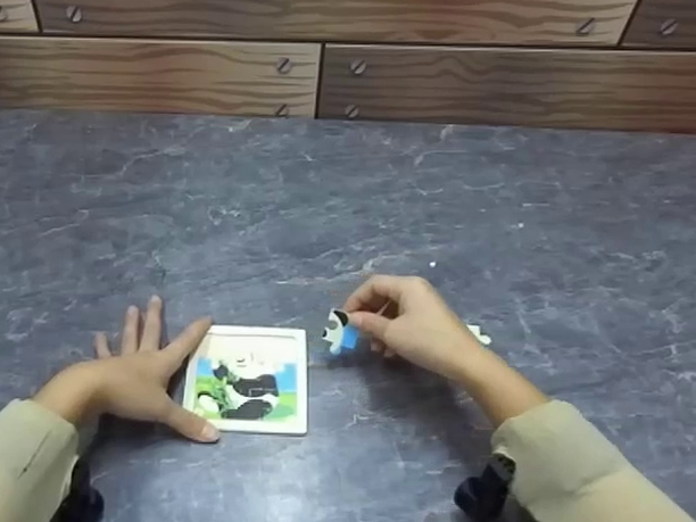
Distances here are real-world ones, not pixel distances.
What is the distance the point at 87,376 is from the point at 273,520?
18.3cm

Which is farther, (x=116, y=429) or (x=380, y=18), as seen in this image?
(x=380, y=18)

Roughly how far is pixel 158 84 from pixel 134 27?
0.08 m

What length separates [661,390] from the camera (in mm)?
614

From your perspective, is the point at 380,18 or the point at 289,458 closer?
the point at 289,458

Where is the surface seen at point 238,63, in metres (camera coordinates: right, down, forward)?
(-0.141, -0.254, 0.788)

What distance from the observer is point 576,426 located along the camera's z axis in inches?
17.36

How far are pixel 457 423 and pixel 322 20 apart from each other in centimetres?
49.2

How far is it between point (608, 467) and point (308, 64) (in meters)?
0.57

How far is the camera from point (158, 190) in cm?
71.3

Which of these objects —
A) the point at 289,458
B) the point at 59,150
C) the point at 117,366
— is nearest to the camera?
the point at 117,366

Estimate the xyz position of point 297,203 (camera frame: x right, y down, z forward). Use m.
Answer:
(-0.060, -0.067, 0.725)

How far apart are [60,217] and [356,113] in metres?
0.41

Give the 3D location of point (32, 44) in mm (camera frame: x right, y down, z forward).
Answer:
(-399, -278, 738)

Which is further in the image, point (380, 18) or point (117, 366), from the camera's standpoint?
point (380, 18)

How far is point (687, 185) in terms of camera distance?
82.2 cm

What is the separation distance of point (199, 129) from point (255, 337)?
34.7 cm

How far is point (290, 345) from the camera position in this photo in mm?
583

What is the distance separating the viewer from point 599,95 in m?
0.87

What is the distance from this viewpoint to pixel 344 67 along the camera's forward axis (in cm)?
80.1

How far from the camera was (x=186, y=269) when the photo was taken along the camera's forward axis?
0.64m

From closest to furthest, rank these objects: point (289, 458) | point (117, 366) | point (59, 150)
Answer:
1. point (117, 366)
2. point (289, 458)
3. point (59, 150)

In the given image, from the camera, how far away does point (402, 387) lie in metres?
0.57
